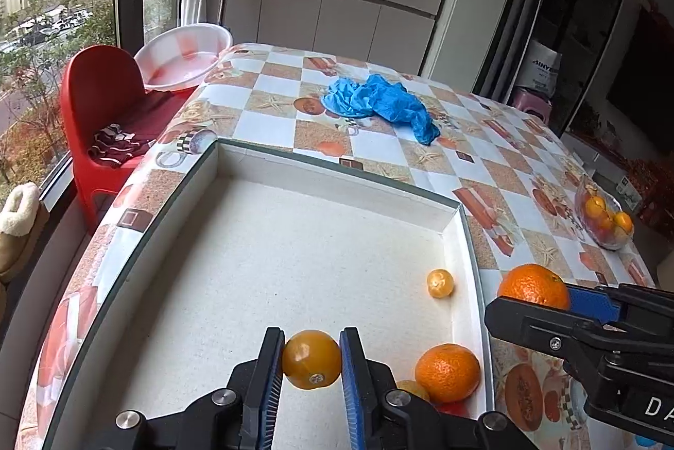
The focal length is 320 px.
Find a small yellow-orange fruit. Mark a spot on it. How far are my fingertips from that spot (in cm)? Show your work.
Where the fingertips would meet: at (312, 338), depth ≈ 13.1 cm
Small yellow-orange fruit: at (312, 361), depth ≈ 10.5 cm
Forward = object depth - fingertip depth = 10.5 - 13.1 = -2.6 cm
Right of the fingertips ≈ 0.0 cm
Down from the fingertips ≈ 0.2 cm
Straight-line distance = √(forward² + right² + down²) = √((-2.6)² + 0.0² + 0.2²) = 2.6 cm
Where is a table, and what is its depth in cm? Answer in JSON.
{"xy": [412, 151], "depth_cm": 34.7}
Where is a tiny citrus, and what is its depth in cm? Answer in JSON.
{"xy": [440, 283], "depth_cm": 20.6}
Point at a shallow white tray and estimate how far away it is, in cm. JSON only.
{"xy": [227, 161], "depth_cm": 24.6}
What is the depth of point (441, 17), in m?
1.15
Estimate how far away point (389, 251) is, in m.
0.23
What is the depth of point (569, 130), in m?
1.71
